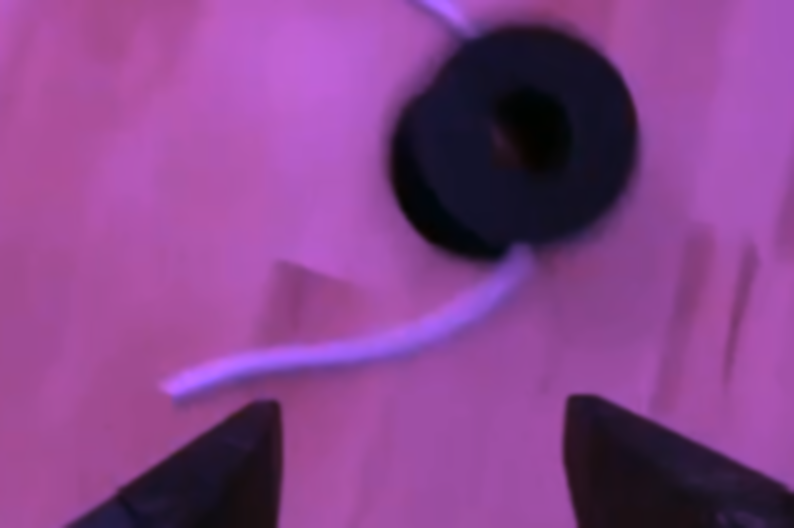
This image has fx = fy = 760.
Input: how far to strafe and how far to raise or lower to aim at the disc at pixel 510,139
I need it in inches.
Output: 1.5in right and 0.9in up
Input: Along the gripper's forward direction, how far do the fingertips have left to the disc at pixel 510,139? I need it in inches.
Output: approximately 4.9in
